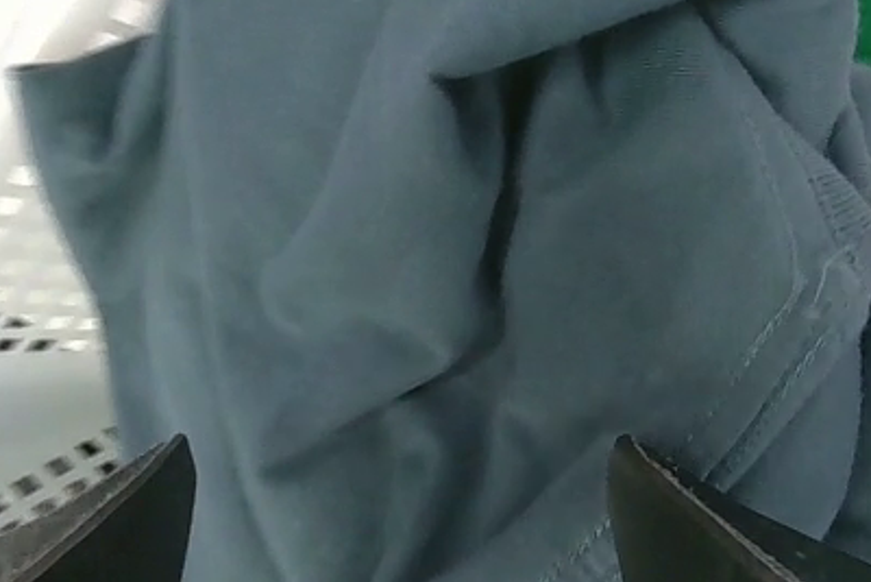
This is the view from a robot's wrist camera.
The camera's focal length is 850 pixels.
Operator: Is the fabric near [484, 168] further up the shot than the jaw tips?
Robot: yes
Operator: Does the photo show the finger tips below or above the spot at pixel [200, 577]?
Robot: above
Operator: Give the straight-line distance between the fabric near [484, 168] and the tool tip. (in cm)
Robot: 5.2cm
